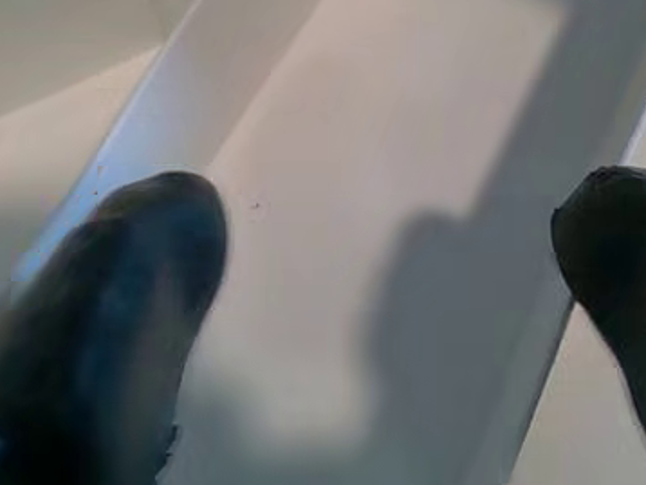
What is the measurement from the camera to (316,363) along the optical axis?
14.2 cm

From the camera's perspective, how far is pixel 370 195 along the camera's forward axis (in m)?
0.16

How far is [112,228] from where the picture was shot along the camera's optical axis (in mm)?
76

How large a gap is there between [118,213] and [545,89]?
120mm

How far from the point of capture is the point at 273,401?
0.14 m

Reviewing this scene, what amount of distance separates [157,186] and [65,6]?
86 mm

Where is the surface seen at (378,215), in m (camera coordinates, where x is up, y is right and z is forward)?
(0.006, 0.012, 0.158)

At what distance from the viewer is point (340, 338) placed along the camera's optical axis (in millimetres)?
144

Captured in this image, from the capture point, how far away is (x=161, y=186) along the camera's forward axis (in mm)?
90

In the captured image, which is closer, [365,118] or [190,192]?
[190,192]

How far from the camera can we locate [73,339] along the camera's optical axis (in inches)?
2.48

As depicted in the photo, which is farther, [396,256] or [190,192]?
[396,256]

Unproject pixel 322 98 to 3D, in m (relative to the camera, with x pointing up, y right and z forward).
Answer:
(0.035, 0.000, 0.174)

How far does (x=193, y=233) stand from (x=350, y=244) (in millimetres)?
70

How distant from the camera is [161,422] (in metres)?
0.08

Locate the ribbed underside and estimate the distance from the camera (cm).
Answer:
[347, 94], 17.4 cm

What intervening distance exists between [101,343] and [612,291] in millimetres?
61
